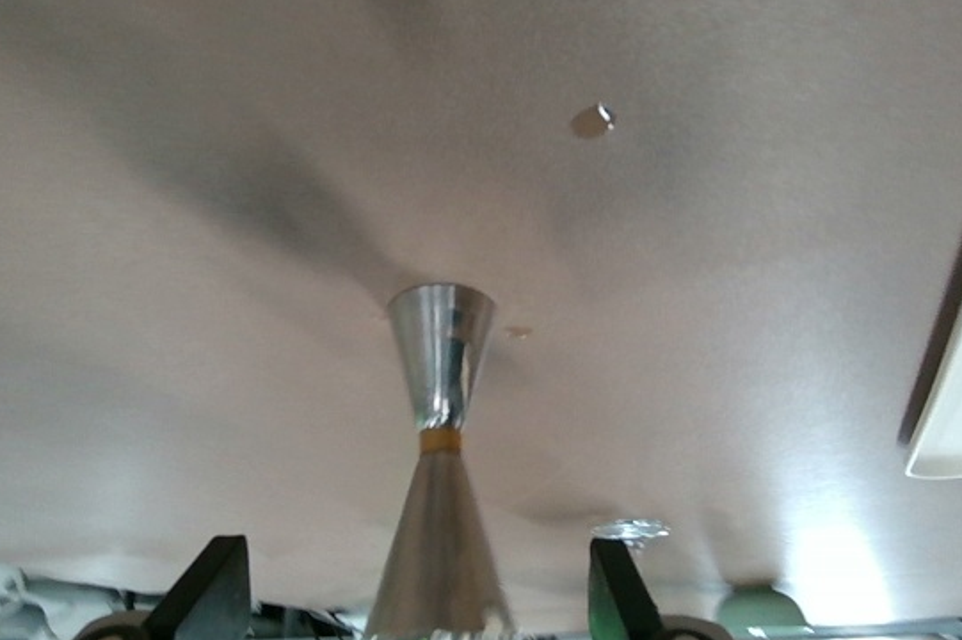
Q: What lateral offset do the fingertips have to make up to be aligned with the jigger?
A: right 0.5 centimetres
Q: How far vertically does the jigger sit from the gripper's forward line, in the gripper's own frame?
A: up 1.3 centimetres
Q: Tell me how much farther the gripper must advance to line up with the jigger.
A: 6.2 centimetres
